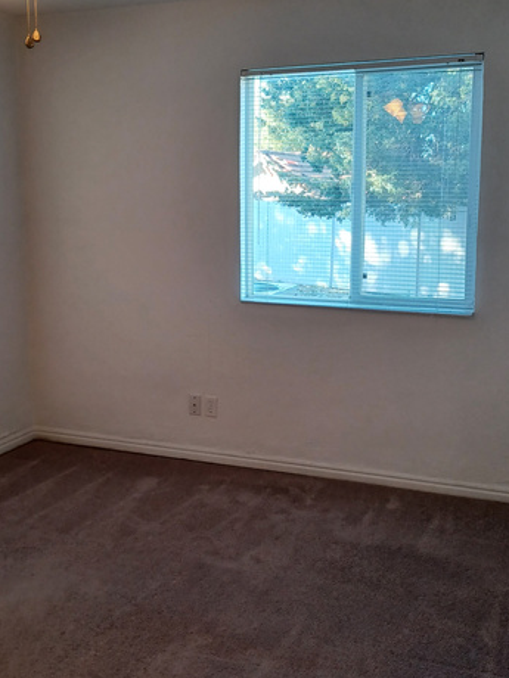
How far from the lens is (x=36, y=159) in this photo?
4.22 metres

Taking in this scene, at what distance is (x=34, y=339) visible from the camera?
174 inches

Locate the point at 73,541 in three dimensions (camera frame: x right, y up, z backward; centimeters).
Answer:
(-76, -85, -319)

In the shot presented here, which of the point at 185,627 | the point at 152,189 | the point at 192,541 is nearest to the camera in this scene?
the point at 185,627

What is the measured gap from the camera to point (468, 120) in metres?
3.41

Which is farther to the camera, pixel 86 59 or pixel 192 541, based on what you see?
pixel 86 59

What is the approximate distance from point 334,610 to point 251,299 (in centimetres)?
170

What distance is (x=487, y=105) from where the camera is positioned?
3368 millimetres

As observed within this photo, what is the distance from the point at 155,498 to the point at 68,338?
1.20 metres

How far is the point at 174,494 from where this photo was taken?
369 cm

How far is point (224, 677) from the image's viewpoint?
2321 millimetres

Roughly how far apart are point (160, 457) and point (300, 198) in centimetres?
161

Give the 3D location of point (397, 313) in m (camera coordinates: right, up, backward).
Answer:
(0.68, 0.13, -3.65)

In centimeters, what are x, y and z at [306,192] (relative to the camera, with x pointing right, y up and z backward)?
(25, 72, -372)

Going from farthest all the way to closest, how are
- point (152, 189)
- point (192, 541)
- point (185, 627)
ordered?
1. point (152, 189)
2. point (192, 541)
3. point (185, 627)

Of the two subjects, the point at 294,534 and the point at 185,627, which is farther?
the point at 294,534

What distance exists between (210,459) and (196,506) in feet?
1.94

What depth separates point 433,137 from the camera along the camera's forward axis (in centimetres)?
347

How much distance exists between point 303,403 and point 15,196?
1.99 meters

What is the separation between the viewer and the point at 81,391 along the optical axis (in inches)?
172

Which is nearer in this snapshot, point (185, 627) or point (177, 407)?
point (185, 627)

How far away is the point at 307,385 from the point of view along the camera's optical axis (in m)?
3.90

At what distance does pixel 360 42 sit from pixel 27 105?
1.90 metres
